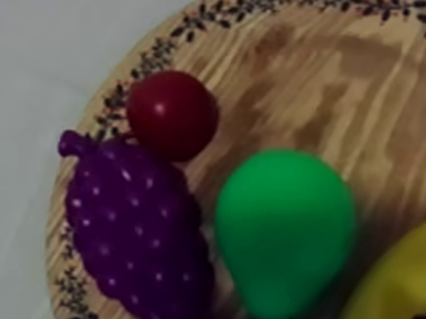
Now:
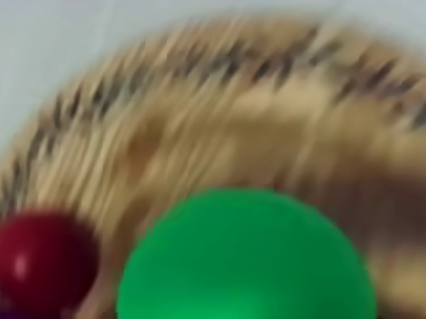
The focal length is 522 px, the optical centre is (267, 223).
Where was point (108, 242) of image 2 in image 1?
[228, 113]
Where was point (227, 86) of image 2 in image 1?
[342, 15]
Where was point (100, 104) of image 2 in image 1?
[237, 13]
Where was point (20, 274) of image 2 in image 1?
[159, 115]
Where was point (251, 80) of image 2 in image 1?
[361, 13]
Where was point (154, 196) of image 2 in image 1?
[272, 84]
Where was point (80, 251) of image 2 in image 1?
[207, 111]
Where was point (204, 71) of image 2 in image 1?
[326, 1]
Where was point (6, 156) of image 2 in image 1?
[147, 42]
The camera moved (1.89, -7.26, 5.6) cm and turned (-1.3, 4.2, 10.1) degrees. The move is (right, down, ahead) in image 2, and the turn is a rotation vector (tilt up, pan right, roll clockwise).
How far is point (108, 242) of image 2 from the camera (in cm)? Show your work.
In image 1: (228, 113)
Lens distortion: too large to triangulate
Depth ≈ 23.7 cm
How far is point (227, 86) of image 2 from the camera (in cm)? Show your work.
In image 1: (342, 15)
Lens distortion: too large to triangulate
Depth ≈ 23.3 cm
